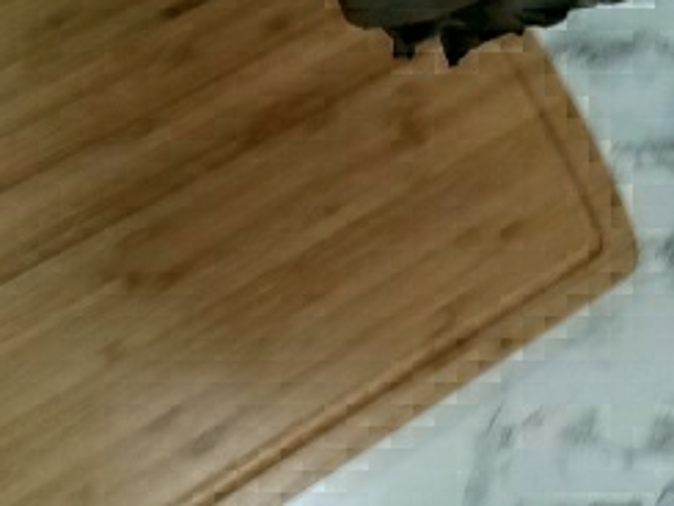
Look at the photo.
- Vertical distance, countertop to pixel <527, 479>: 0.0 cm
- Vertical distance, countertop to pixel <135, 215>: 1.5 cm
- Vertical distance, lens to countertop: 37.8 cm
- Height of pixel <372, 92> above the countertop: 1.7 cm
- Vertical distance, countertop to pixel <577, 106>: 1.7 cm
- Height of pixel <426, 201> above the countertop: 1.6 cm
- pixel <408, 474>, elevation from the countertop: 0.0 cm
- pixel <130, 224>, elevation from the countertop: 1.5 cm
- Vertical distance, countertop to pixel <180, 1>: 1.7 cm
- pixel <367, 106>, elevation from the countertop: 1.7 cm
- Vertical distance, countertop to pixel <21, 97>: 1.5 cm
